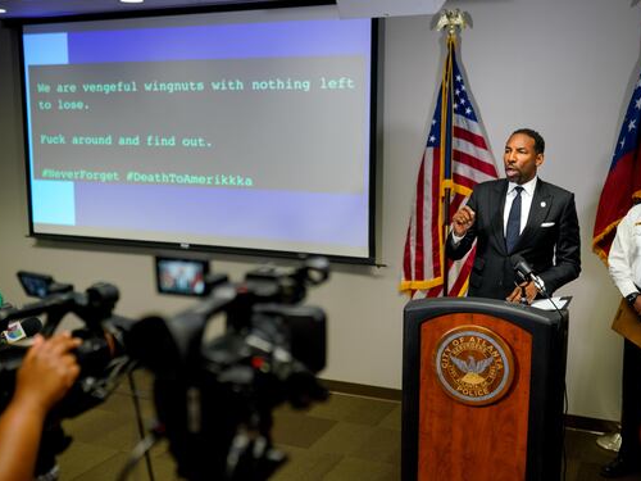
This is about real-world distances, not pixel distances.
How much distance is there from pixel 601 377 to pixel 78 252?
3.60 meters

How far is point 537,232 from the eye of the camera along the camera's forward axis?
3.26 meters

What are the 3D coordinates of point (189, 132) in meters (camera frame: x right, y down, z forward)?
(-0.85, -0.69, 4.71)

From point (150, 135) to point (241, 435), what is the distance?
408 centimetres

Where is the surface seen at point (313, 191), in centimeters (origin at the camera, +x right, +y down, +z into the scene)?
(-4, -29, 438)

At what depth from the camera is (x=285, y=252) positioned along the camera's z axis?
4.53 meters

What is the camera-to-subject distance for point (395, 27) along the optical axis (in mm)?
4109

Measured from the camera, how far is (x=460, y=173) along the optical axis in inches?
158

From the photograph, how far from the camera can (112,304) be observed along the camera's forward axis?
127 cm

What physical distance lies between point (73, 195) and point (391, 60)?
2.46 meters

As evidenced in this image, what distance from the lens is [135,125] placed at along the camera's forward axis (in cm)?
488

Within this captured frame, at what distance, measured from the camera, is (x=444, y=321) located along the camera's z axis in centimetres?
274

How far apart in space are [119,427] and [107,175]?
5.90 feet

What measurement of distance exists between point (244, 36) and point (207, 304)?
144 inches

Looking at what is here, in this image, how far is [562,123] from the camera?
3797 mm

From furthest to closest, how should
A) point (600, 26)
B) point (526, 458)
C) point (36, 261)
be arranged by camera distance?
1. point (36, 261)
2. point (600, 26)
3. point (526, 458)

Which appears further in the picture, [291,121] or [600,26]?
[291,121]

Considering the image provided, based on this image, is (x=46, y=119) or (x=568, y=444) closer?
(x=568, y=444)

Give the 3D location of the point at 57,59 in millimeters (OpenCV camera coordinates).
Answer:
(-1792, -1231, 5016)

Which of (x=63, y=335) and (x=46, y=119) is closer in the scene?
(x=63, y=335)

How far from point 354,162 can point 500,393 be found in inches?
76.5

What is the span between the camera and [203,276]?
1114 mm

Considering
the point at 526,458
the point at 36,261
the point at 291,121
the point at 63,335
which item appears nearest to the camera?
the point at 63,335
